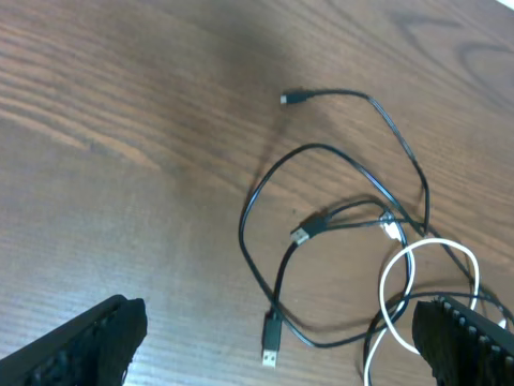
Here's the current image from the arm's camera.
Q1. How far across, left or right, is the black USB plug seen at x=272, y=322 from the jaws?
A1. Estimate: 0.9 cm to the left.

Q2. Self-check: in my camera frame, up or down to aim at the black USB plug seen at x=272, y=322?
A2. Move down in the image.

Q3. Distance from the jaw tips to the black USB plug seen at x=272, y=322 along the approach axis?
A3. About 16.0 cm, forward only.

